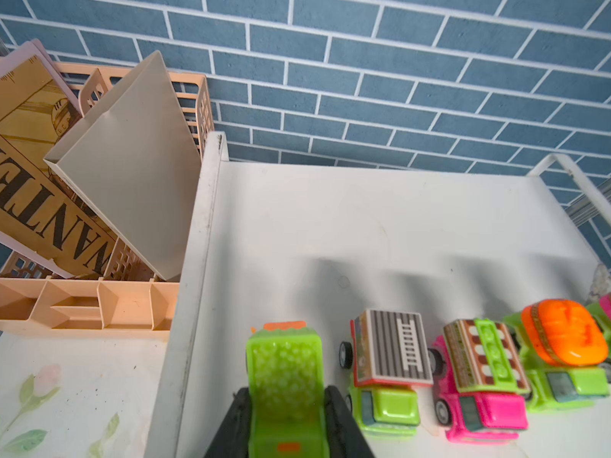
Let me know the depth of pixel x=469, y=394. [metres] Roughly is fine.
around 0.12 m

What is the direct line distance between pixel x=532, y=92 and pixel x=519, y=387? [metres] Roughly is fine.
around 0.52 m

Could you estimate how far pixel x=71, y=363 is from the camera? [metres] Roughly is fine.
around 0.39 m

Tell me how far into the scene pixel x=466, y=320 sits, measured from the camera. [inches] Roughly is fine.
around 5 in

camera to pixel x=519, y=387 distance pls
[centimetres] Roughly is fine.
around 11 cm

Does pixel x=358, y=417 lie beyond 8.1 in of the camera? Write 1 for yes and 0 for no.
0

